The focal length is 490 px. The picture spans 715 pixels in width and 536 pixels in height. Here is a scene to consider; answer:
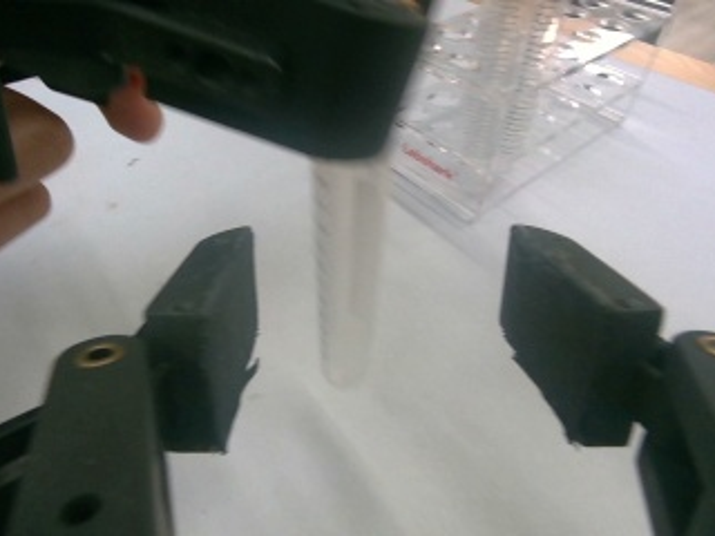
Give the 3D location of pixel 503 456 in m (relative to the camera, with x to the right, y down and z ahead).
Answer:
(0.053, 0.068, 0.175)

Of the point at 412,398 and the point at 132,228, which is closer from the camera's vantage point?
the point at 412,398

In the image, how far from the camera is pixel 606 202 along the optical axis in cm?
27.2

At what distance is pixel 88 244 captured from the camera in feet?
0.801

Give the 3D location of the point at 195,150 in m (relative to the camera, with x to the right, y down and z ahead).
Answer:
(-0.101, -0.073, 0.300)

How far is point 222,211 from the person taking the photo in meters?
0.263

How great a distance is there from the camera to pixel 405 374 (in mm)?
197

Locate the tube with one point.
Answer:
(347, 269)

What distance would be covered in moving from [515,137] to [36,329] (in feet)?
0.807

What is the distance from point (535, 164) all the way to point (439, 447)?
18.0cm

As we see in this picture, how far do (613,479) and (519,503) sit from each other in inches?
1.40

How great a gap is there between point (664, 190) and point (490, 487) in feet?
0.686

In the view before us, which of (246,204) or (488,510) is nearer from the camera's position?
(488,510)

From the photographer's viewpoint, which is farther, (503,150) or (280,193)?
(280,193)

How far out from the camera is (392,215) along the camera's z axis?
26.1cm

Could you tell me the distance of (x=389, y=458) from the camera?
17.4 centimetres

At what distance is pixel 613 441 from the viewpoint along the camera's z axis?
3.30 inches

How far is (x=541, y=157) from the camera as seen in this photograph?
0.286 m
